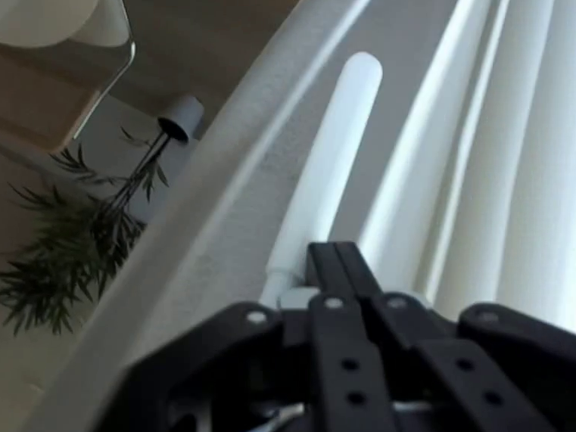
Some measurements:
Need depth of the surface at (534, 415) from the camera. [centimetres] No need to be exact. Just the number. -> 9
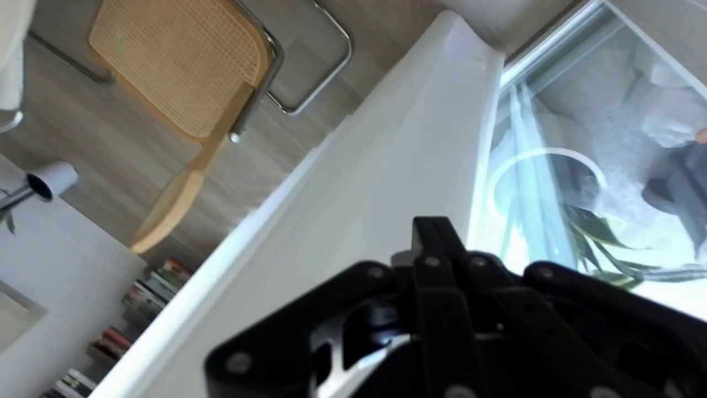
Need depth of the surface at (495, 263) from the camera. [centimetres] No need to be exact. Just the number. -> 13
